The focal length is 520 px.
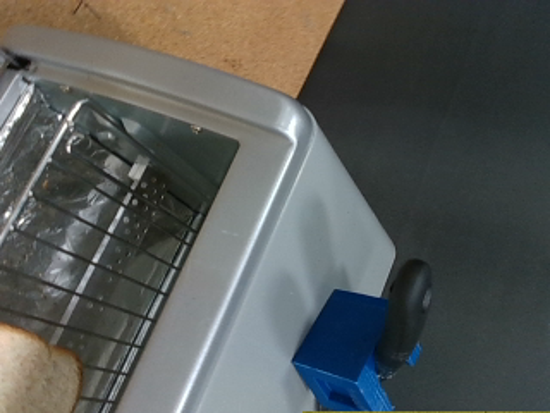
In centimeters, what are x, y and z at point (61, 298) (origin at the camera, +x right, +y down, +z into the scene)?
(-15.0, 6.4, 35.8)

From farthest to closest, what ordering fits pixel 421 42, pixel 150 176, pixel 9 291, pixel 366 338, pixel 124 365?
pixel 421 42 → pixel 124 365 → pixel 150 176 → pixel 9 291 → pixel 366 338

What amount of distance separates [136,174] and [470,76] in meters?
0.425

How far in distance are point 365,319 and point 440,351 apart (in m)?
0.257

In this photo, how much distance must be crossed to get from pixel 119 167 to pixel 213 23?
224mm

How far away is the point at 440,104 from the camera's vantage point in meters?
0.615

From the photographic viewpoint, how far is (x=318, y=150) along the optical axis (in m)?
0.244

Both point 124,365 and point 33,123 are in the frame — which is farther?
point 124,365

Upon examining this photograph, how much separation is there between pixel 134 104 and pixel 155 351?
4.63 inches

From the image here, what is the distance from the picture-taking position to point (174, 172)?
0.337 m

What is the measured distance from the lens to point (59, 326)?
0.352m

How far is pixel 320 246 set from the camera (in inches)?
10.66

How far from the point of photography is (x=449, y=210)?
0.550 meters

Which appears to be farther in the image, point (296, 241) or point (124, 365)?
point (124, 365)

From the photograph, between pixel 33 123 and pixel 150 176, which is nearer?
pixel 33 123

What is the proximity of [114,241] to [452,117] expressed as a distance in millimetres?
404

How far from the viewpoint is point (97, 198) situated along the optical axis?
0.365 meters

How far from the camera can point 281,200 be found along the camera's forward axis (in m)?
0.228

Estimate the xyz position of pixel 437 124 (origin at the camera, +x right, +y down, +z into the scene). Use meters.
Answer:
(0.177, -0.091, 0.604)

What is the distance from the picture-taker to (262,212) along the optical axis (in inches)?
8.71

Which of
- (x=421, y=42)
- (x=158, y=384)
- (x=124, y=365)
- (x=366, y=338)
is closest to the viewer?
(x=158, y=384)

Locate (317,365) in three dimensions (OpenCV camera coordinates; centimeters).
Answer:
(1.7, 8.0, 26.2)

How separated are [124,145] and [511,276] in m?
0.367
